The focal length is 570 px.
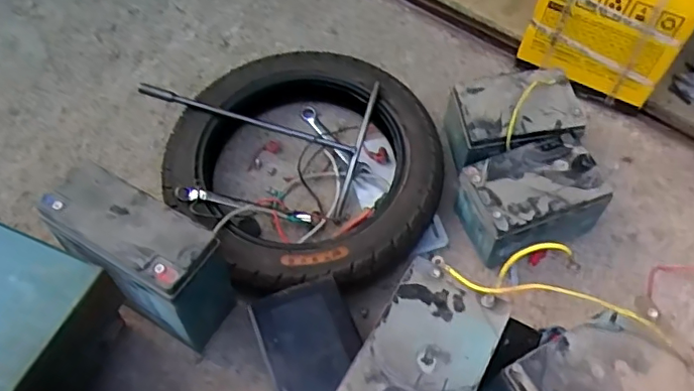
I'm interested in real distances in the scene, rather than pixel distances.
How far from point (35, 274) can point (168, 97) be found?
0.295m

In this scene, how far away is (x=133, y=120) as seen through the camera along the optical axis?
0.898 metres

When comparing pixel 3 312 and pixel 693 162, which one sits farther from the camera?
pixel 693 162

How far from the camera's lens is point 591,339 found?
1.590 ft

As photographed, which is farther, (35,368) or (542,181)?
(542,181)

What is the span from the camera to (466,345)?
0.478 m

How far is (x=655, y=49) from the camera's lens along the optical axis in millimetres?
746

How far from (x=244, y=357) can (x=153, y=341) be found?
0.377ft

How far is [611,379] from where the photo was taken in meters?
0.468

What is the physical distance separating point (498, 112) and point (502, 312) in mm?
313

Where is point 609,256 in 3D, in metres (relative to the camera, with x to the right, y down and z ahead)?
(0.337, 0.078, 0.736)

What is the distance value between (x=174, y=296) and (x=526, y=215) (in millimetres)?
390

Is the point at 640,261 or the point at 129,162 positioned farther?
the point at 129,162

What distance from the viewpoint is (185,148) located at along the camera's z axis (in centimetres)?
76.1

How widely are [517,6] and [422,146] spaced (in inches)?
15.68

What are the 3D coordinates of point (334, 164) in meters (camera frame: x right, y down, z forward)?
(-0.018, -0.043, 0.802)

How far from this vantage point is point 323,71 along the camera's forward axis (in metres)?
0.823

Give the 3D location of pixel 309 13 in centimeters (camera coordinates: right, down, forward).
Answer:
(-6.5, -31.2, 98.4)

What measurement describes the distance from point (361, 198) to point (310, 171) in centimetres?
8.5

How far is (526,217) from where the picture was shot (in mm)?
652

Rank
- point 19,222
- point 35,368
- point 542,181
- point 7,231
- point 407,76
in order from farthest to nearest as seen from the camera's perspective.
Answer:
point 407,76 → point 19,222 → point 542,181 → point 7,231 → point 35,368

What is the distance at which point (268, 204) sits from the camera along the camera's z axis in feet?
2.536

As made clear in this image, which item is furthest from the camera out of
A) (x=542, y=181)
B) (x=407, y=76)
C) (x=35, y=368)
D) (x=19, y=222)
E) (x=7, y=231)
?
(x=407, y=76)
